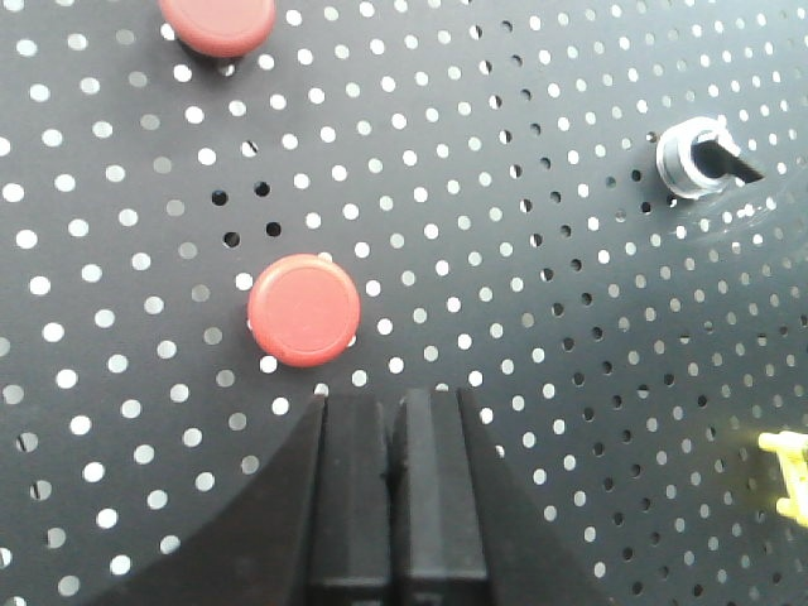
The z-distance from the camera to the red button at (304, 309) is 21.1 cm.
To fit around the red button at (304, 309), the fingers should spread 3.9 cm.
